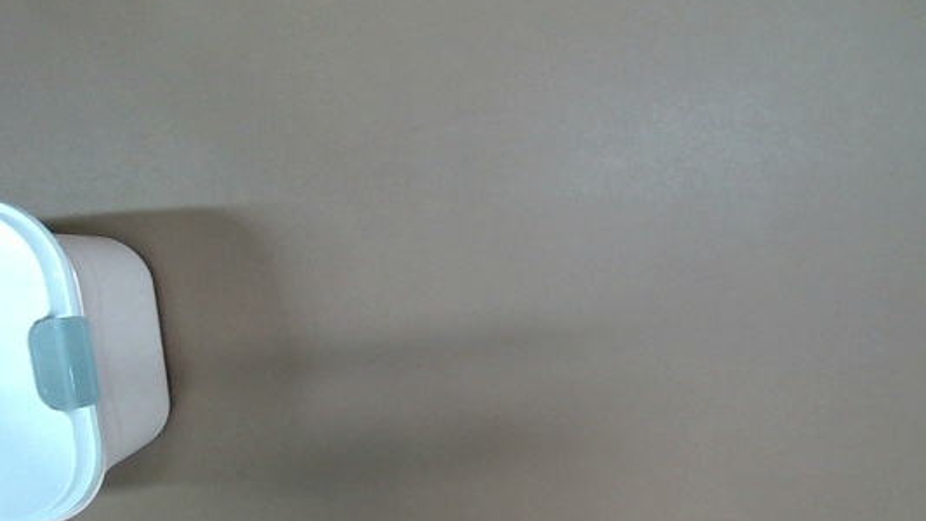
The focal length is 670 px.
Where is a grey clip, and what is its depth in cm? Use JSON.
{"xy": [65, 360], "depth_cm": 46.3}
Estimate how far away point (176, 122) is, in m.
0.587
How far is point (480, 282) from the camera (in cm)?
60.2
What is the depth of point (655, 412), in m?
0.617
